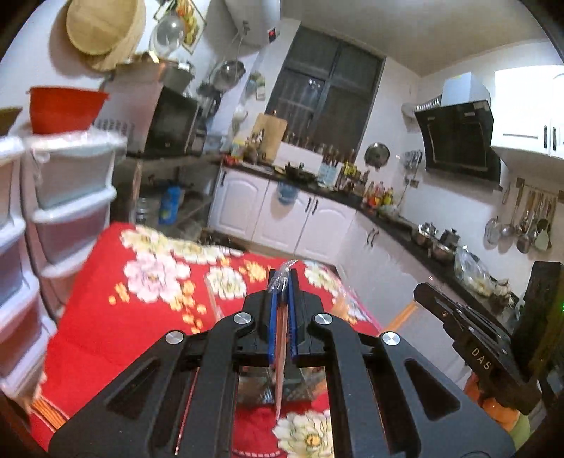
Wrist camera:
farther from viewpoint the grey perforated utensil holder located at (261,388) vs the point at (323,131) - the point at (323,131)
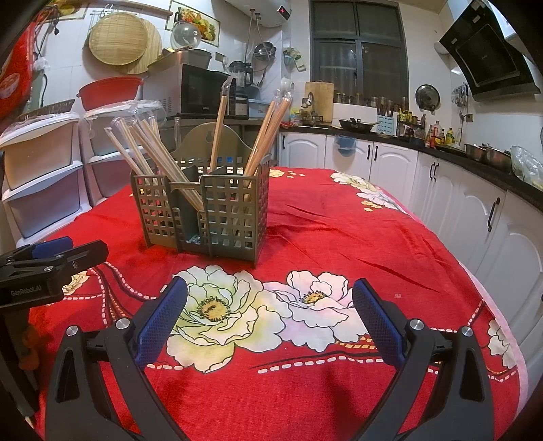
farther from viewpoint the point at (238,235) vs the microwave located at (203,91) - the microwave located at (203,91)
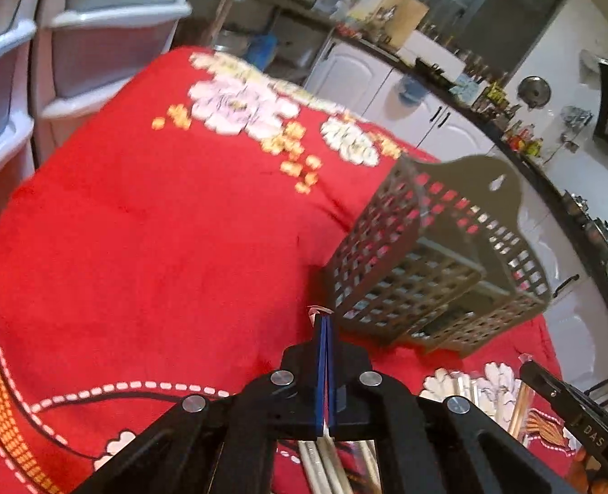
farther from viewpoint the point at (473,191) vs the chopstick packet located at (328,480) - the point at (473,191)
